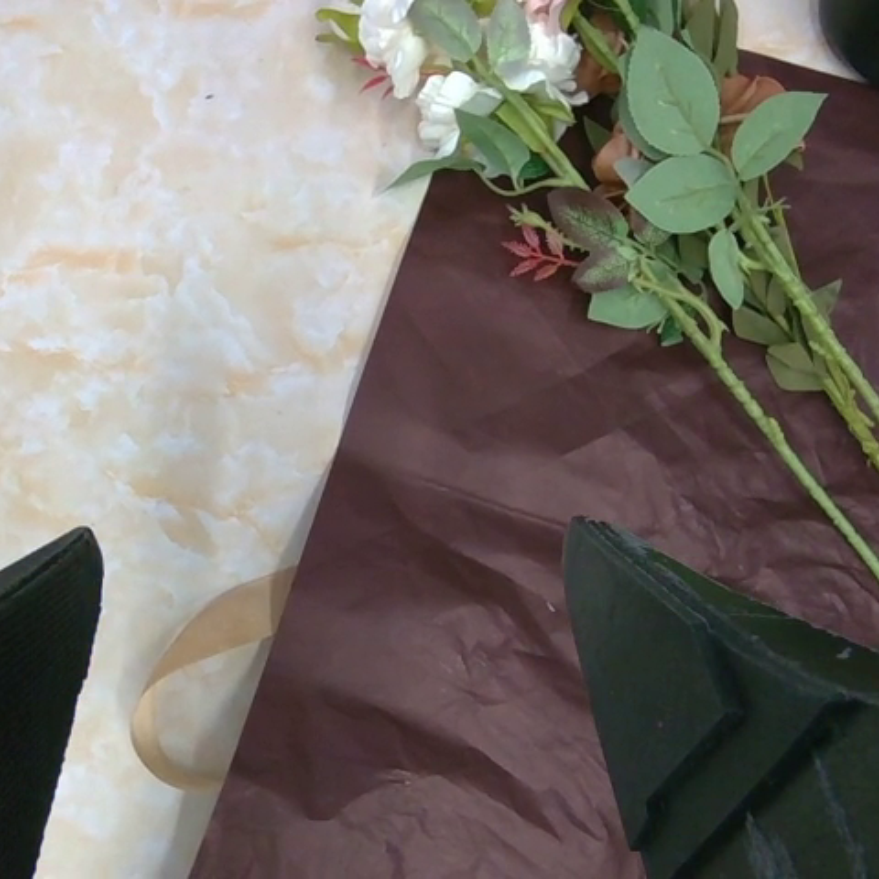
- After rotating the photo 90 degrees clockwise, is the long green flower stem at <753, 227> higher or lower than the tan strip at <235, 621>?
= lower
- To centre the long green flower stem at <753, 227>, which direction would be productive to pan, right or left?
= right
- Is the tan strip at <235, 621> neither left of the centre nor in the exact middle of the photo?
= no
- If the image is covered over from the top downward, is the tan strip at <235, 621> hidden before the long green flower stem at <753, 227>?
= no
